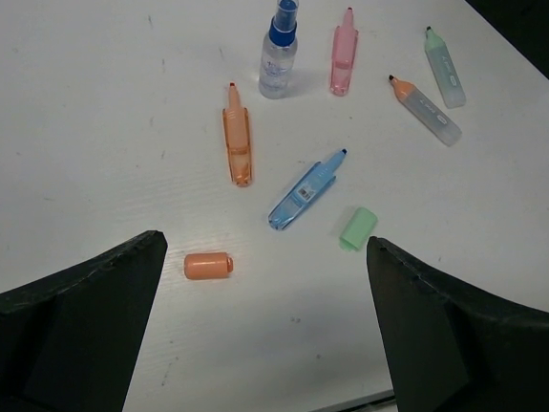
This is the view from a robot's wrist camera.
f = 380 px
(1) Please compare the surface at (81, 330) and the surface at (285, 409) and say which is nearer to the camera.
Solution: The surface at (81, 330)
(2) How long would a straight line from the surface at (486, 209) to the surface at (81, 330) be? Round it.
Solution: 17 inches
(3) What's the z-distance of the surface at (402, 387) from the camera? Round it.
Solution: 4 inches
(4) Is the surface at (229, 101) further back in the scene than the surface at (439, 306)?
Solution: Yes
(5) how far between the surface at (285, 409) and the surface at (290, 347)
Round it.
Solution: 2 inches
(6) Is the gap between the camera and the surface at (486, 209) smaller than 9 inches?
Solution: No
(7) please estimate depth for the surface at (290, 347)
Round it.
Solution: 14 inches
